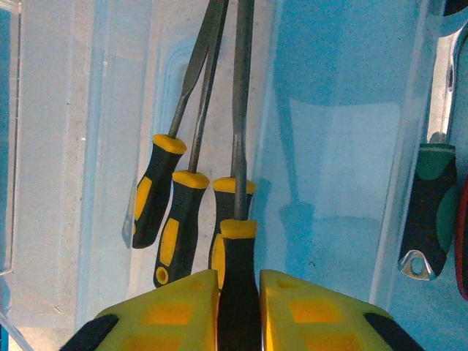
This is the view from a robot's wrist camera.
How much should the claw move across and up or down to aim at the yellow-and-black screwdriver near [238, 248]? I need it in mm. 0 millimeters left; 14 millimeters up
